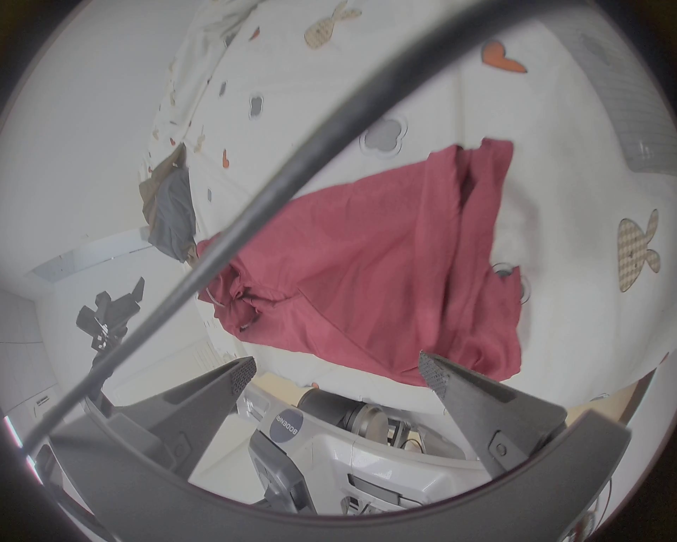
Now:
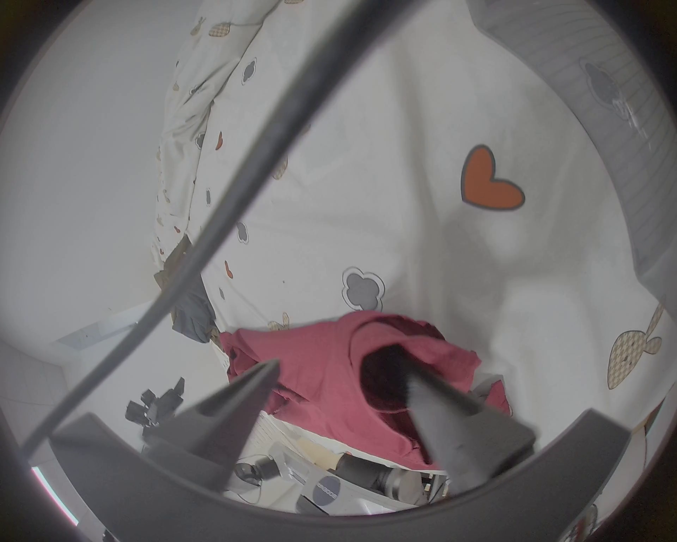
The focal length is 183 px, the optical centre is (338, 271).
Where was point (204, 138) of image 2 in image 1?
[235, 37]
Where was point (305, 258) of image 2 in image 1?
[325, 110]
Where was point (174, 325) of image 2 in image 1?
[150, 236]
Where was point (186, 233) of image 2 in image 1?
[182, 141]
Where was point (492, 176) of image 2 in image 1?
[503, 55]
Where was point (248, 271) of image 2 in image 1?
[250, 148]
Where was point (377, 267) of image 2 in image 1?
[402, 106]
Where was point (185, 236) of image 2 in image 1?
[181, 144]
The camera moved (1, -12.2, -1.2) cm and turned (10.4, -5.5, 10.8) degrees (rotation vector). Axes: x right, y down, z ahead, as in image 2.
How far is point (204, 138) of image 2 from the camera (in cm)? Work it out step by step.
In image 1: (235, 37)
Lens distortion: too large to triangulate
Estimated depth ≈ 31.2 cm
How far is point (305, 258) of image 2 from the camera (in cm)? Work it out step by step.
In image 1: (325, 110)
Lens distortion: too large to triangulate
Estimated depth ≈ 19.7 cm
